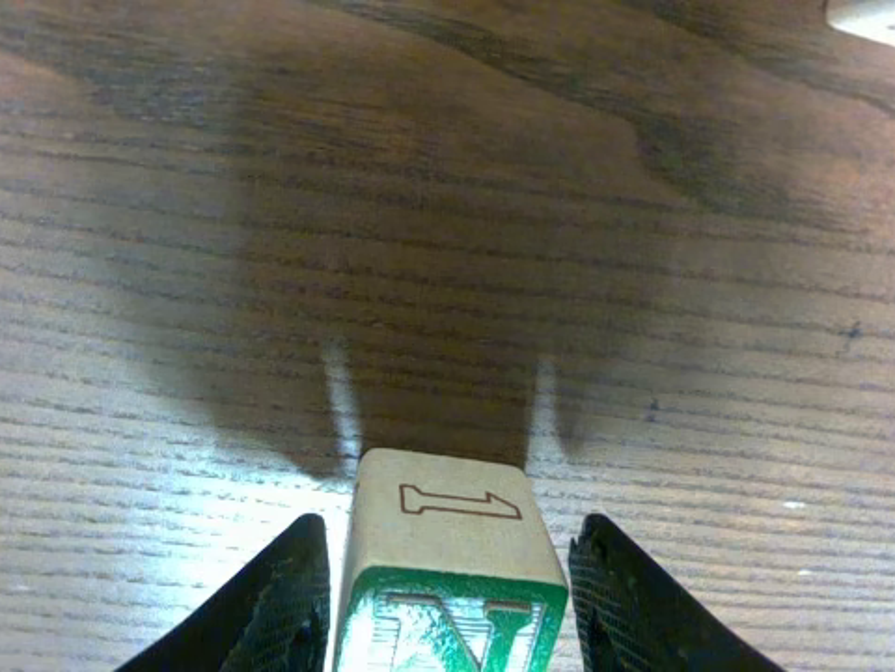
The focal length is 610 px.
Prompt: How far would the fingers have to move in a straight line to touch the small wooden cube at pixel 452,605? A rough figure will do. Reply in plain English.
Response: roughly 2 cm

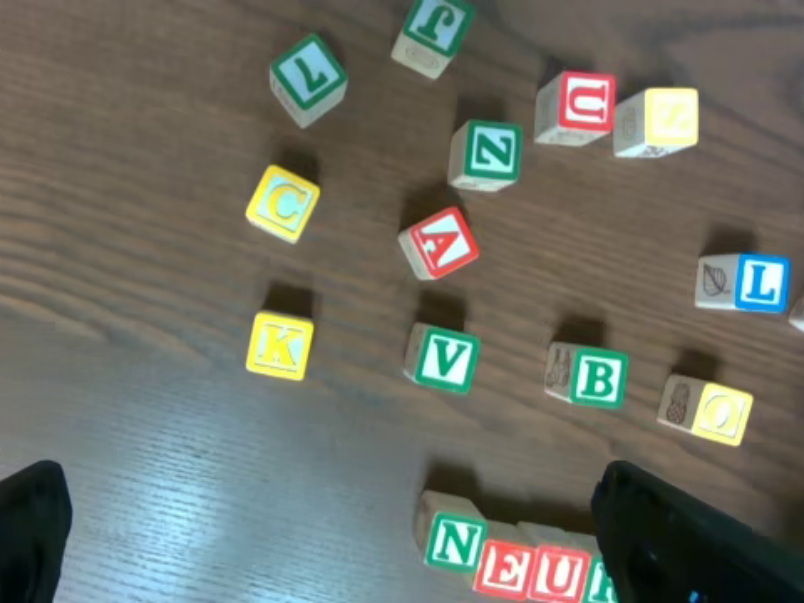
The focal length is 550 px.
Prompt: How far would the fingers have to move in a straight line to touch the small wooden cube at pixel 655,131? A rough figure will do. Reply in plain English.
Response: roughly 29 cm

